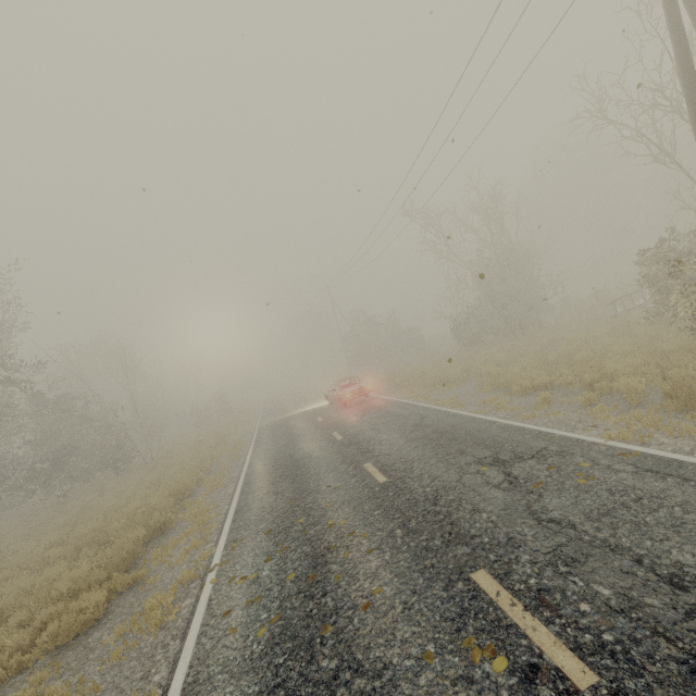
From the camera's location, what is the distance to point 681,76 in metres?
7.51

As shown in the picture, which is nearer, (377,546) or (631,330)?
(377,546)

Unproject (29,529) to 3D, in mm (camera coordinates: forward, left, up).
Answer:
(15906, 14539, -8276)

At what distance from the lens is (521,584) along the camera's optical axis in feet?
12.0

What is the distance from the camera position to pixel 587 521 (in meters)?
4.25

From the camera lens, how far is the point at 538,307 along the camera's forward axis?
22.8 meters

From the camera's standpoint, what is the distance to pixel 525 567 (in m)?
3.86

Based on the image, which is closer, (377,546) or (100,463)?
(377,546)

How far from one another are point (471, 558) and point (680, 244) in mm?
15556

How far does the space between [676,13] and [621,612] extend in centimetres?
1144

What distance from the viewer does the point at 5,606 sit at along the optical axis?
7.39 m

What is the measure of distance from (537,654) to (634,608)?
37.5 inches

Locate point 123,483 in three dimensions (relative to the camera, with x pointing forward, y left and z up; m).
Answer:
(19.58, 12.63, -7.62)

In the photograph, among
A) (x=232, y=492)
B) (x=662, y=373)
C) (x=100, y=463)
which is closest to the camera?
(x=662, y=373)

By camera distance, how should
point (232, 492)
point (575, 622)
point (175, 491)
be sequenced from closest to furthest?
point (575, 622), point (232, 492), point (175, 491)

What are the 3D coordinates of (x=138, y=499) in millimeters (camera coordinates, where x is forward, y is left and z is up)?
(13617, 8192, -5936)

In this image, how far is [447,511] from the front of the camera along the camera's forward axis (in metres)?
5.47

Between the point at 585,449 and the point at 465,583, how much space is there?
146 inches

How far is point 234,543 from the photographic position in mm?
7156

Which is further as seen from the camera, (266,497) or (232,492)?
(232,492)

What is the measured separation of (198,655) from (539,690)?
3.99m

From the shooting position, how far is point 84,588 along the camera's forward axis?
24.5 feet

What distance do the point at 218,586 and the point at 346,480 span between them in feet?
11.0
